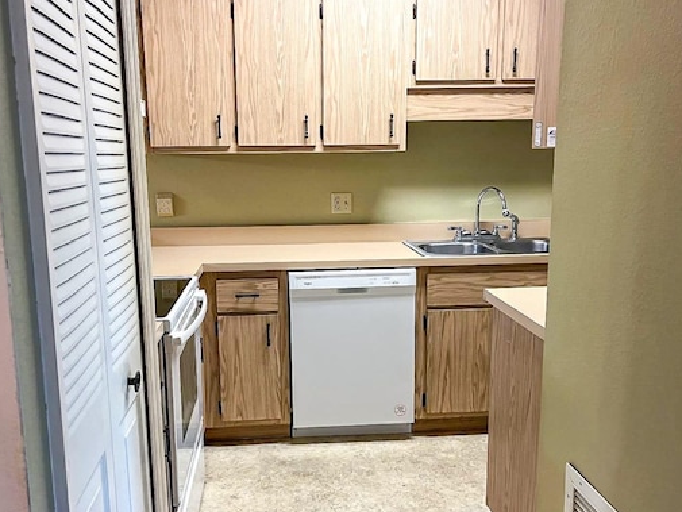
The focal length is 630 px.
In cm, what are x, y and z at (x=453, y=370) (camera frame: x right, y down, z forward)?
(54, 55, 304)

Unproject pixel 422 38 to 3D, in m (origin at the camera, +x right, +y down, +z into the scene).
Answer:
(0.38, -1.03, 3.06)

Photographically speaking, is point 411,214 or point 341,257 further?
point 411,214

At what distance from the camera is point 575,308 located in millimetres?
1379

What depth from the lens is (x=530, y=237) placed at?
3529 mm

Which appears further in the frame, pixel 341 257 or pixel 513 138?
pixel 513 138

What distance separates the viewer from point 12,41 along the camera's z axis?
2.49ft

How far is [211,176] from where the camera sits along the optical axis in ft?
11.1

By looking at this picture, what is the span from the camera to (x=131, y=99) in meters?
1.40

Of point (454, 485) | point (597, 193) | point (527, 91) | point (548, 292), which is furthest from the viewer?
point (527, 91)

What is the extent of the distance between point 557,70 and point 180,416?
6.48 feet

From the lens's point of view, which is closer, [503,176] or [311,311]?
[311,311]

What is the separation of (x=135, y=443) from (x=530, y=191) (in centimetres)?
277

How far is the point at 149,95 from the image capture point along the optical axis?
2968mm

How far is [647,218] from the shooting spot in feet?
3.61

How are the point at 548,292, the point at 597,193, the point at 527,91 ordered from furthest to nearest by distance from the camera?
the point at 527,91
the point at 548,292
the point at 597,193

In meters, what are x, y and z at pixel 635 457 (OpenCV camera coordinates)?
(0.54, 0.37, 1.15)

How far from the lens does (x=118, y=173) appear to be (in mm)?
1328

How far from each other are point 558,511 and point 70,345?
46.8 inches

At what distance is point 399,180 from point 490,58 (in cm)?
78

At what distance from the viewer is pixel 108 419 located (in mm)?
1153

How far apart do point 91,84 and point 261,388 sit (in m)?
2.05

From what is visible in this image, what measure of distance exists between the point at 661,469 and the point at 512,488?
101 centimetres
